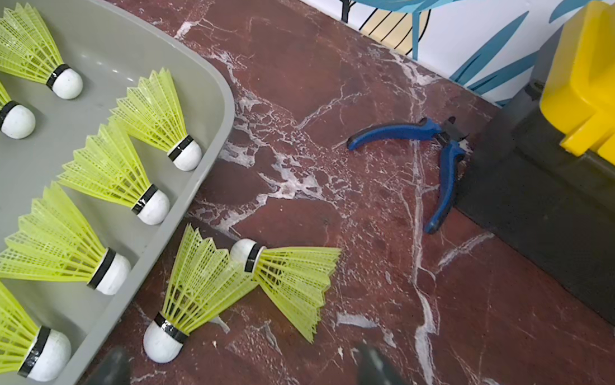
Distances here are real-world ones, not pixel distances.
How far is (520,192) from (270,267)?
0.228 metres

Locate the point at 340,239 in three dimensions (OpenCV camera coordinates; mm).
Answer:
(26, 37, 350)

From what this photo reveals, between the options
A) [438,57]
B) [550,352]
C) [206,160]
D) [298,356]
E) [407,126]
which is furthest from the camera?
[438,57]

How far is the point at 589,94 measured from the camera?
0.937 feet

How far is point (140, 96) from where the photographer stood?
0.919 ft

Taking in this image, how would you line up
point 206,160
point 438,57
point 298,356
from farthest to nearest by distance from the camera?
point 438,57 → point 298,356 → point 206,160

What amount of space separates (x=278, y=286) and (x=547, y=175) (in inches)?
9.03

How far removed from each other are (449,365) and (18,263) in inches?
12.55

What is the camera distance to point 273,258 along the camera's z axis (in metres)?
0.281

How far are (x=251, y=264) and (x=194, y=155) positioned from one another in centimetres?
9.9

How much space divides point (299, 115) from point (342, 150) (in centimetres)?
5.7

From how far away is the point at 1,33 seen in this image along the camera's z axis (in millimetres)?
263

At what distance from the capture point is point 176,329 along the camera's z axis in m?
0.241

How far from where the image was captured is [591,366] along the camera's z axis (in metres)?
0.380

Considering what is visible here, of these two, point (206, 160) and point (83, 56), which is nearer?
point (206, 160)

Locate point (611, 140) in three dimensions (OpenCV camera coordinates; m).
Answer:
(0.195, -0.034, 0.285)

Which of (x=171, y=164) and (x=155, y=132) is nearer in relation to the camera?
(x=155, y=132)

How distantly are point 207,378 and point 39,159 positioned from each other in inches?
8.21

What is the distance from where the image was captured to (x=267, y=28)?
1.506 feet

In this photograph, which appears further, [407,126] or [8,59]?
[407,126]

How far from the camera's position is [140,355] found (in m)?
0.249

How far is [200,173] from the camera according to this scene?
256mm

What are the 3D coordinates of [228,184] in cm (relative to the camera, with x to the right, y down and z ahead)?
(-7.3, -0.7, 33.4)
